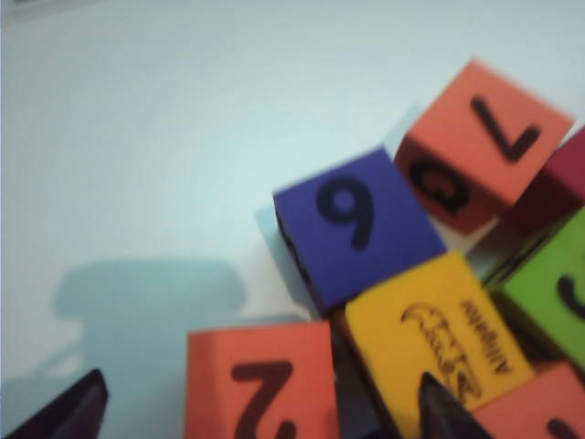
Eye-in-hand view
Query: Would you be wrong to say the orange cube at pixel (545, 409) is in neither the centre nor the left of the picture?
A: no
B: yes
Result: A
Query: If x were measured leftward from the right edge, which of the orange cube at pixel (545, 409) and the image centre would have the higher x, the centre or the object?
A: the centre
B: the object
Result: A
Query: Is the lime-green cube at pixel (537, 287) closer to the image's right edge than to its left edge?
A: yes
B: no
Result: A
Query: In top-left-origin pixel coordinates, would checking whether the y of the orange cube at pixel (545, 409) is below the y of the lime-green cube at pixel (537, 287) numerically return true?
A: yes
B: no
Result: B
Query: A graduated filter darkens the photo progressively toward its top edge. Which of the purple cube at pixel (354, 226) or the orange block at pixel (260, 381) gets darkened more?
A: the purple cube
B: the orange block
Result: A
Query: If the wrist camera were aimed at the purple cube at pixel (354, 226), which way should it pan to aim at the orange block at pixel (260, 381), right or left?
A: right
B: left
Result: B
